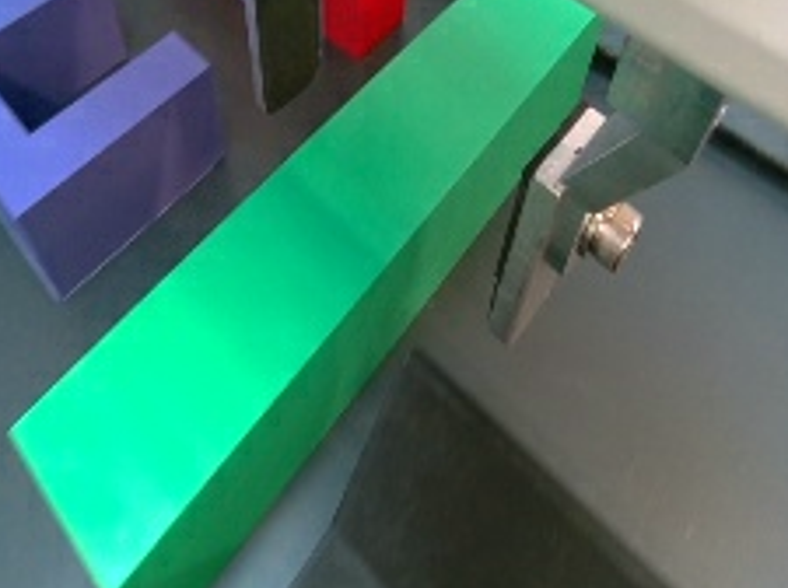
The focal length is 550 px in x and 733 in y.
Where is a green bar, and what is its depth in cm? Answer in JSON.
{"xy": [159, 453], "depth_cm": 11.0}
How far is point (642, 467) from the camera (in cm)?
15.0
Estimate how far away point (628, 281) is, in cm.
17.7
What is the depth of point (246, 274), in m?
0.130
